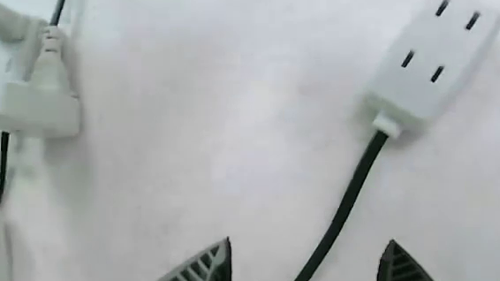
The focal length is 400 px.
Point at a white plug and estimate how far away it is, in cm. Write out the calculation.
Pixel: (437, 51)
Endpoints: (396, 38), (460, 87)
Apparent size = sqrt((460 - 396)**2 + (87 - 38)**2) = 81 px
Actual size ~ 3.1 cm
Distance = focal length * actual size / apparent size = 400 * 3.1 / 81 = 15.3 cm
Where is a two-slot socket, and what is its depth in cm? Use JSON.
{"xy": [445, 2], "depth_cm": 15.6}
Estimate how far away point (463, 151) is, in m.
0.162
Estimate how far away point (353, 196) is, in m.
0.171
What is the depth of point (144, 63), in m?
0.202
